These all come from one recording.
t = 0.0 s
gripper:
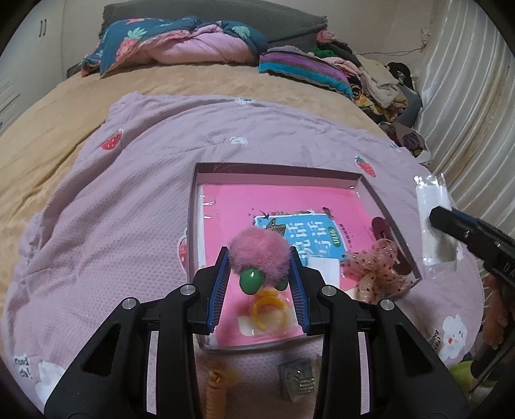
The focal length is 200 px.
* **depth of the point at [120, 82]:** 59.4cm
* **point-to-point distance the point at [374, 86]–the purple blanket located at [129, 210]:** 185.4cm
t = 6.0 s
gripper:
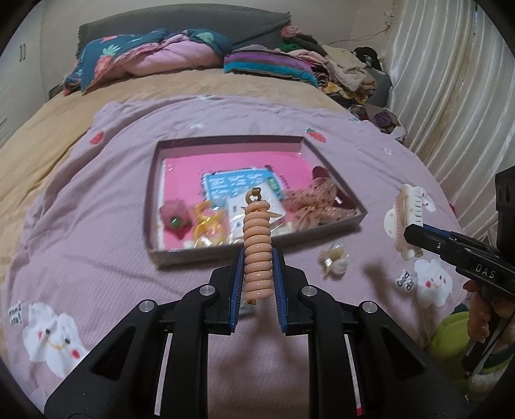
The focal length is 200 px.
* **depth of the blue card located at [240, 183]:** 31.3cm
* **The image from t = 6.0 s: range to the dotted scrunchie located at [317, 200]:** 28.4cm
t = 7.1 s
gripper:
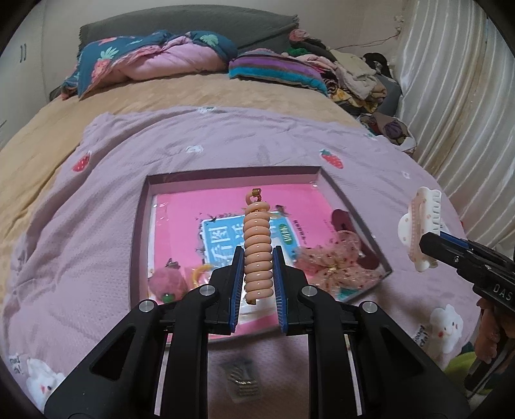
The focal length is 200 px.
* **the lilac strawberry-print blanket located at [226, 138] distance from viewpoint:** 41.3cm
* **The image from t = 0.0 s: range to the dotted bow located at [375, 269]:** 21.7cm
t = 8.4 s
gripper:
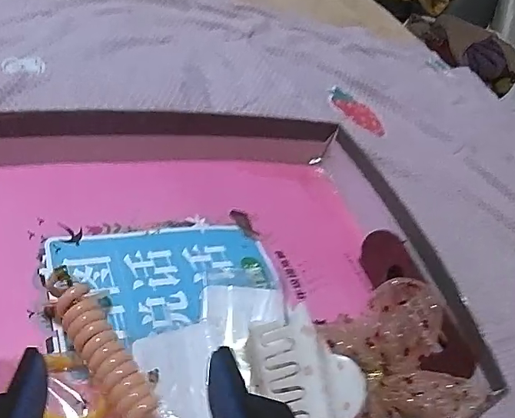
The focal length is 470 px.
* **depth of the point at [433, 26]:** 160.4cm
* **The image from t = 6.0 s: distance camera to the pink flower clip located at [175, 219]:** 22.1cm
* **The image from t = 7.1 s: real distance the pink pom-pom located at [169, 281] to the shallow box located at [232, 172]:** 19.2cm
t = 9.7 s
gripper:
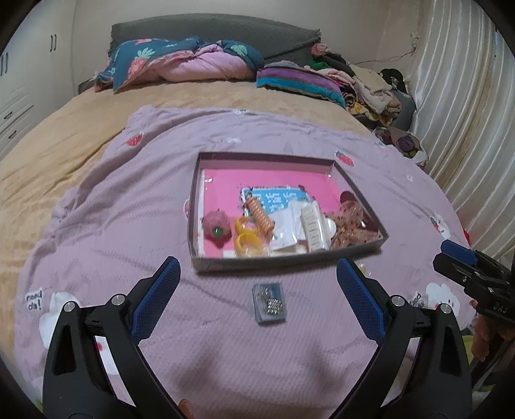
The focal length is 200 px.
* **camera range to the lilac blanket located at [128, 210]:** 26.9cm
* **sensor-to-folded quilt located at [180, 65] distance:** 88.7cm
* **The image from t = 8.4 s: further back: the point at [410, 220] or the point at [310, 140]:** the point at [310, 140]
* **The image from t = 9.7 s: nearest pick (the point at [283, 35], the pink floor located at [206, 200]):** the pink floor located at [206, 200]
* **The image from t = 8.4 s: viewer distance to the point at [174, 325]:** 21.8cm
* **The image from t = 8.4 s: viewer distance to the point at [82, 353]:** 17.6cm
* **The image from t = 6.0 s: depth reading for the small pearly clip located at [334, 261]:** 21.6cm
